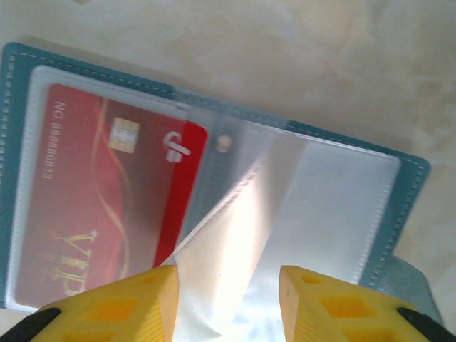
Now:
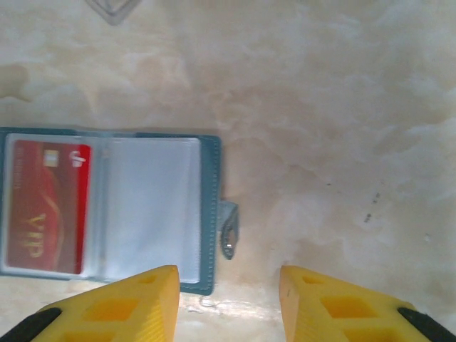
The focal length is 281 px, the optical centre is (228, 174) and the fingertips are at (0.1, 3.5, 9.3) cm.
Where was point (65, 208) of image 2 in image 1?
[136, 229]
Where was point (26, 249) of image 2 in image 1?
[54, 281]
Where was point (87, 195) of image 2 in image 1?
[186, 216]
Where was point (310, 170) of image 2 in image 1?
out of view
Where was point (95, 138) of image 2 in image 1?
[212, 113]
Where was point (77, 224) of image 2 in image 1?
[155, 259]
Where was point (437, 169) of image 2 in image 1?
out of view
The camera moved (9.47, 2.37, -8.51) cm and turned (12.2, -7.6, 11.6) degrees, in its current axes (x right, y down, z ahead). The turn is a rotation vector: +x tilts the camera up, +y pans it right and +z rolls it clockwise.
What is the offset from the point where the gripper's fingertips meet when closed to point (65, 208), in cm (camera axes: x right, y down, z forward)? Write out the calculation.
In image 1: (136, 229)
Lens distortion: small
With the camera's turn undone = (136, 229) rotated by (-12.2, 7.6, -11.6) degrees = (190, 306)
Disparity in x = 190 - 65 = 125 px
Pixels from centre = 190 - 228 = -38 px
Depth = (focal length * move right - pixels from centre * move ahead) / disparity = (281 * 9.47 - (-38) * (-8.51)) / 125 = (2661.07 - 323.38) / 125 = 2337.69 / 125 = 18.7 cm
Right of the camera ~ -11.0 cm
Down from the camera ~ 2.3 cm
From the fingertips = (right, down, depth) - fingertips = (-11.0, 2.3, 18.7) - (0.1, 3.5, 9.3) = (-11.1, -1.2, 9.4) cm
Is that point where the fingertips would close? no
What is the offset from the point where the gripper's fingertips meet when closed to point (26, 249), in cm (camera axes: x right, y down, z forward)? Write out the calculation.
In image 1: (54, 281)
Lens distortion: small
With the camera's turn undone = (54, 281) rotated by (-12.2, 7.6, -11.6) degrees = (116, 378)
Disparity in y = 378 - 249 = 129 px
Pixels from centre = 378 - 174 = 204 px
Depth = (focal length * move down - pixels from centre * move ahead) / disparity = (281 * 2.37 - 204 * (-8.51)) / 129 = (665.97 - (-1736.04)) / 129 = 2402.01 / 129 = 18.6 cm
Right of the camera ~ -13.5 cm
Down from the camera ~ 5.1 cm
From the fingertips = (right, down, depth) - fingertips = (-13.5, 5.1, 18.6) - (0.1, 3.5, 9.3) = (-13.6, 1.6, 9.3) cm
Is that point where the fingertips would close? no
